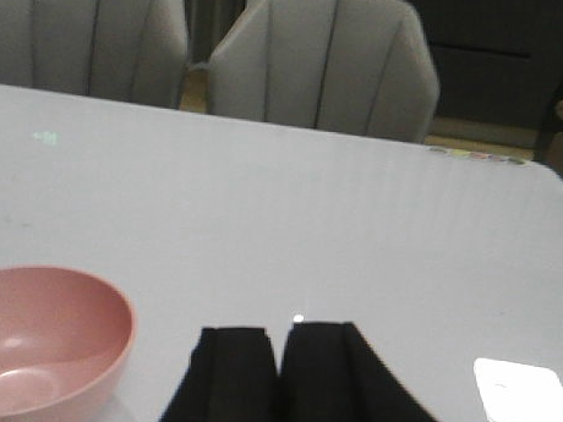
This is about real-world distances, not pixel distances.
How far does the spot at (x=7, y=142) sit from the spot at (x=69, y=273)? Around 39.6cm, point to point.
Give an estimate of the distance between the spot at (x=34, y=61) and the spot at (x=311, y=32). I'd say 59.8cm.
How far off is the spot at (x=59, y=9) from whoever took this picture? 127.5cm.
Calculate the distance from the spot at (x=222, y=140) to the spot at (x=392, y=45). Around 52.9cm.
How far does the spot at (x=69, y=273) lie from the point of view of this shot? I'd say 39.9cm.
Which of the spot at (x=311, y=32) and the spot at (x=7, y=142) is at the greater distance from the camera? Looks like the spot at (x=311, y=32).
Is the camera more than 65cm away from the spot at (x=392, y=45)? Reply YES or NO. YES
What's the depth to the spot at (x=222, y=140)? The camera is 82.2cm from the spot at (x=222, y=140).
